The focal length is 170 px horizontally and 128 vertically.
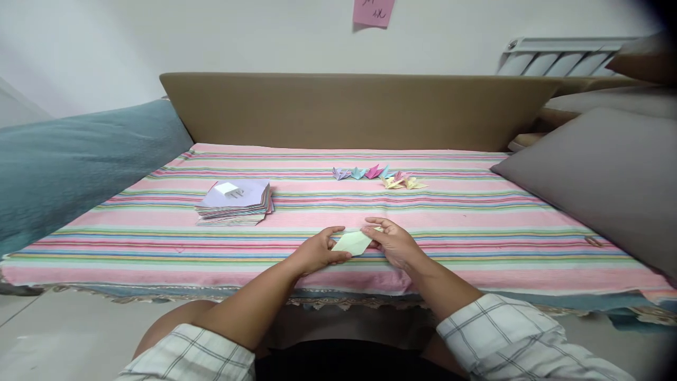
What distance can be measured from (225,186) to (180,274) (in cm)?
24.5

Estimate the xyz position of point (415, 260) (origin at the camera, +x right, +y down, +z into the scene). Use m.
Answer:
(0.129, 0.141, 0.261)

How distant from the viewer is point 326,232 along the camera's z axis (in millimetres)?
319

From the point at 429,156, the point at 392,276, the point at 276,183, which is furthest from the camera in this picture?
the point at 429,156

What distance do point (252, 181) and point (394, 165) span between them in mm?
503

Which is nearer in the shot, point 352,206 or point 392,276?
point 392,276

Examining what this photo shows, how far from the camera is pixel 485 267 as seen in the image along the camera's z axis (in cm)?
32.9

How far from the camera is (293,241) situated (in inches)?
14.56

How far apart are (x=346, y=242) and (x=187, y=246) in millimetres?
339

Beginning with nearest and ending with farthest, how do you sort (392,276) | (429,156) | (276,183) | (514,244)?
(392,276), (514,244), (276,183), (429,156)

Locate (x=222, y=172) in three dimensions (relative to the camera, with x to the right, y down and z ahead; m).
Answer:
(-0.392, -0.089, 0.605)

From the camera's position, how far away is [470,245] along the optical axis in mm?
362

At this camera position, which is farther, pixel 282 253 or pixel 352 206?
pixel 352 206

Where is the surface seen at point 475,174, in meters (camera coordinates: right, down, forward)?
(0.524, -0.082, 0.618)

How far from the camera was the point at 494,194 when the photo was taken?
52.2cm

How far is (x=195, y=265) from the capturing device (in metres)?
0.34

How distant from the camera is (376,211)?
0.45 meters

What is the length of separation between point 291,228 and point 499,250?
446 millimetres

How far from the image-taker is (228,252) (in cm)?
34.7

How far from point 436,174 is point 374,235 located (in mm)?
468

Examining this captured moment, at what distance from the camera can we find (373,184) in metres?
0.55

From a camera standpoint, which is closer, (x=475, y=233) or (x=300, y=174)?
(x=475, y=233)

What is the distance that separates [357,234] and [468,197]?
16.25 inches
